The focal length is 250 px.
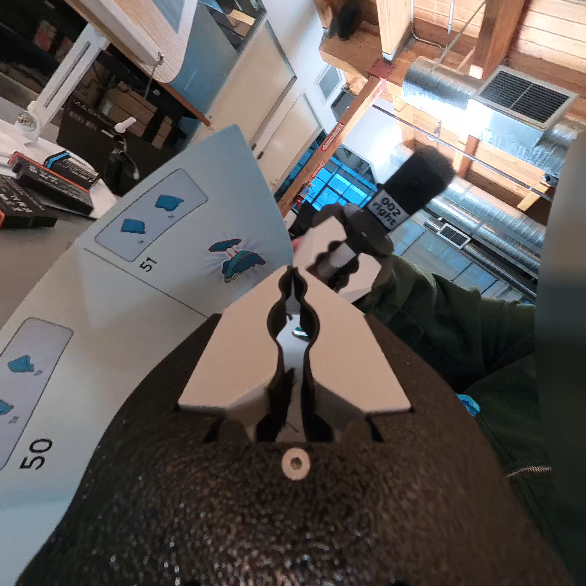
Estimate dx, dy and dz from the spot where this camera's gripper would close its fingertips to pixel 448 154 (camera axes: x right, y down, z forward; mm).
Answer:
(2891, -2559, 4419)

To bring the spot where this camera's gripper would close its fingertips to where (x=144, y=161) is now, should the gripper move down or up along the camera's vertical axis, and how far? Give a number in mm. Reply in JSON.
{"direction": "up", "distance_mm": 218}

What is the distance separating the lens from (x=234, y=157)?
112mm

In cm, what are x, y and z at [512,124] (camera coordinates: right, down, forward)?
(194.8, -149.0, 218.1)

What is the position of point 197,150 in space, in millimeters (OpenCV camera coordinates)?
(-41, -61, 105)

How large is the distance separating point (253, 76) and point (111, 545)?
4866 mm

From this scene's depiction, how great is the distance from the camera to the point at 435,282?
44.4 cm

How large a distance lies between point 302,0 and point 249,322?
5.090 m

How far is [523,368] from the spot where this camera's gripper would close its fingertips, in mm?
415

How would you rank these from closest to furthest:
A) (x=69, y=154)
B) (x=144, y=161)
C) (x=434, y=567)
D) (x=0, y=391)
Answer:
(x=434, y=567)
(x=0, y=391)
(x=69, y=154)
(x=144, y=161)

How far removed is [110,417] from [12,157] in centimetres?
24.9

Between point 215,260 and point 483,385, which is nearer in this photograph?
point 215,260

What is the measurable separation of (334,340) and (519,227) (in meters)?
5.475

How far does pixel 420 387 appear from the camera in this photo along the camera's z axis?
2.73 inches

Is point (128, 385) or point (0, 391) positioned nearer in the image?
point (0, 391)

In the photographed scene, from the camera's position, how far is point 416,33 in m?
3.161

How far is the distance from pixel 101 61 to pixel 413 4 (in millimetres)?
3726

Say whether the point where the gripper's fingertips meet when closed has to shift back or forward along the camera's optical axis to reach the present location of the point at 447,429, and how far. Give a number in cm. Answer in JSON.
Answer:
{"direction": "back", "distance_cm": 9.3}

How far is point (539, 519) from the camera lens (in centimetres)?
25.6

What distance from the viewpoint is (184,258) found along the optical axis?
0.397ft

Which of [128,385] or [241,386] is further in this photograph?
[128,385]

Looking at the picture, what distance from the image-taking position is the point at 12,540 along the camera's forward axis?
7.0cm

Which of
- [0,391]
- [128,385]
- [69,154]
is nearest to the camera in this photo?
[0,391]

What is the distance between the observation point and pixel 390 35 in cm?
302.1

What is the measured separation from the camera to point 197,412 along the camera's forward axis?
63 mm

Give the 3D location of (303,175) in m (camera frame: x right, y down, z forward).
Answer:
(0.166, -1.856, 3.868)

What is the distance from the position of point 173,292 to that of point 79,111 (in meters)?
0.416
